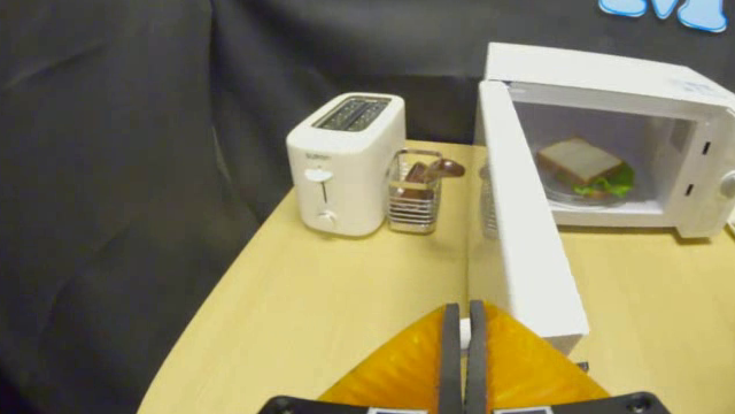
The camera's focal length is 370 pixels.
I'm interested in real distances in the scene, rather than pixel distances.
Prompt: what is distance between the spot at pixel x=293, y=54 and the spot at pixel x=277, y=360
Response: 68.5 cm

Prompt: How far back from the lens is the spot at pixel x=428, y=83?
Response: 71.8 cm

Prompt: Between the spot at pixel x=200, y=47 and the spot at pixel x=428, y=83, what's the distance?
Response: 54.1 cm

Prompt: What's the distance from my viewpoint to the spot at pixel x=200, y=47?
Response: 71.5 cm

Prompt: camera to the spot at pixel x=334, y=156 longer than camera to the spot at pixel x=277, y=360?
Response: Yep

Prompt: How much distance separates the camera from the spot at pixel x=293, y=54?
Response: 75.3 cm

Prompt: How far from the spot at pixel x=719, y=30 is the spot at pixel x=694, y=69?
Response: 14.1 cm

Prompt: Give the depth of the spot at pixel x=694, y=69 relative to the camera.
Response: 54.2 cm

